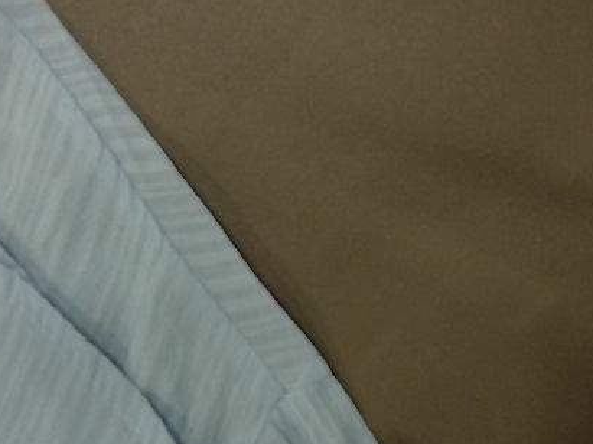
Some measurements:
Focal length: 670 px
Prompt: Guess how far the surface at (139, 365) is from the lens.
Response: ~0.166 m

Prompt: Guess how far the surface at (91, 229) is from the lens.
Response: ~0.169 m

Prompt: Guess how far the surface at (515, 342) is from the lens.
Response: ~0.146 m

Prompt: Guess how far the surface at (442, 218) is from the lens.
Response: ~0.150 m

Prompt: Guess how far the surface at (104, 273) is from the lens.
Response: ~0.168 m

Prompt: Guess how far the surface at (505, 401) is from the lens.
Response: ~0.146 m

